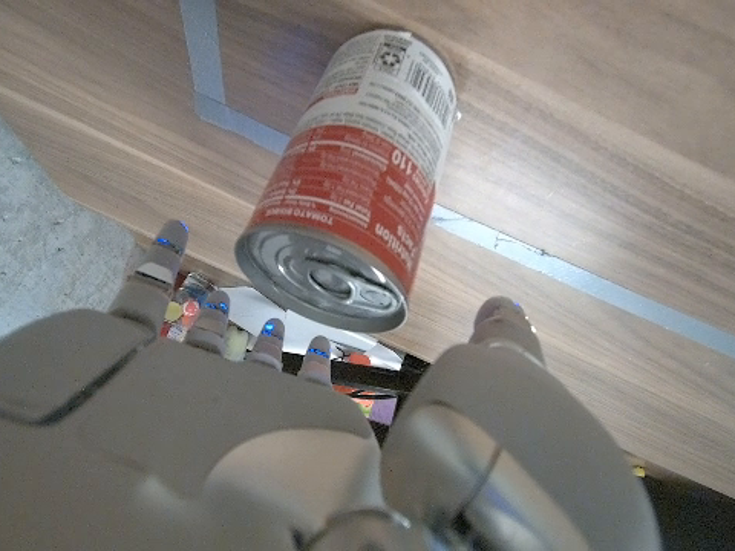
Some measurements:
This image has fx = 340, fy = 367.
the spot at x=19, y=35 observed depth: 8 in.
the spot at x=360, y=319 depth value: 6 in.
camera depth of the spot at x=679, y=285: 9 in.
